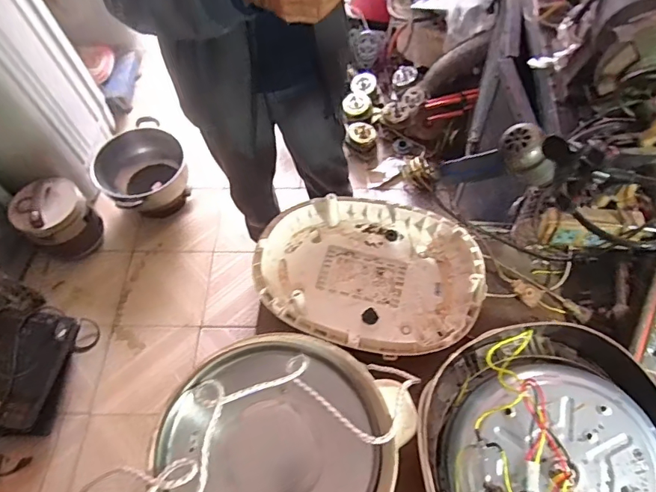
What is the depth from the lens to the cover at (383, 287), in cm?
72.4
